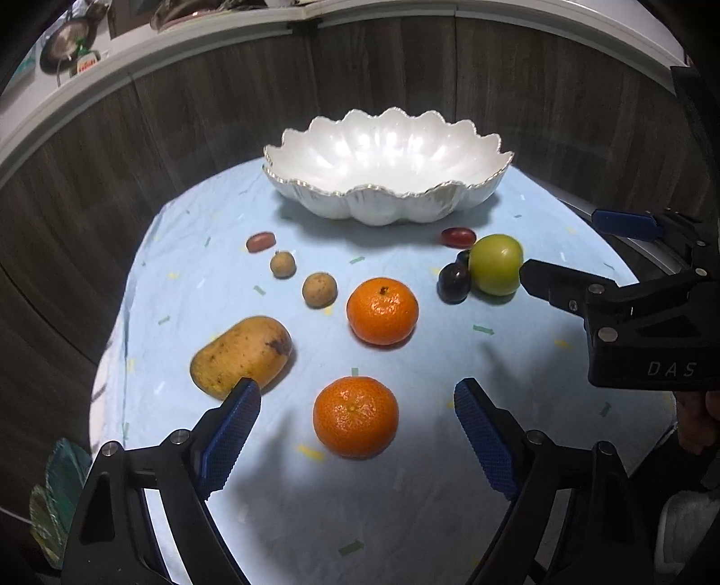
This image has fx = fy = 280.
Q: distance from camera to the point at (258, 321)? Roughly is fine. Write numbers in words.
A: Seventeen centimetres.
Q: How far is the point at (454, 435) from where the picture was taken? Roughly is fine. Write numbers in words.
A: Fourteen centimetres.
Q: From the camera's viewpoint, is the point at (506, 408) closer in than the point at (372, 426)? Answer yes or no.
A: No.
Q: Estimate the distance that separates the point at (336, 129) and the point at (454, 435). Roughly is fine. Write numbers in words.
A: Forty-one centimetres.
